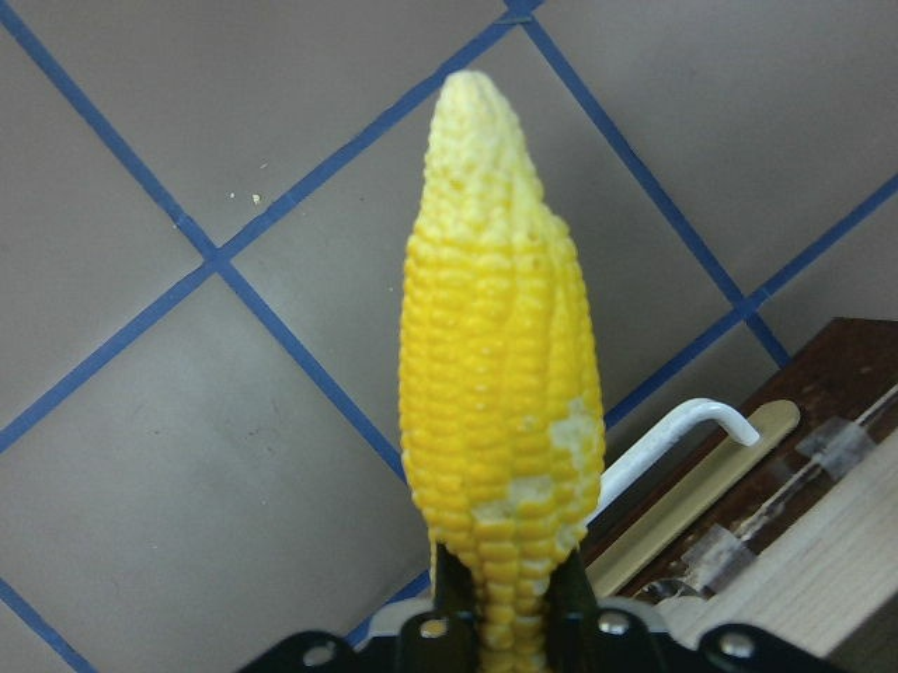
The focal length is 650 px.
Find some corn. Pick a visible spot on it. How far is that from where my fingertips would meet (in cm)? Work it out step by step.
Where the fingertips would meet: pixel (503, 572), depth: about 16.0 cm
Corn: pixel (500, 405), depth: about 12.3 cm
Ahead = object depth - fingertip depth = 12.3 - 16.0 = -3.7 cm
Right of the fingertips: about -0.4 cm
Down from the fingertips: about -4.5 cm
Straight-line distance = sqrt(ahead^2 + right^2 + down^2) = sqrt((-3.7)^2 + (-0.4)^2 + (-4.5)^2) = 5.8 cm
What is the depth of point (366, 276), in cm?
40.8
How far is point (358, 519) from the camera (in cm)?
42.4
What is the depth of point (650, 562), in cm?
26.9
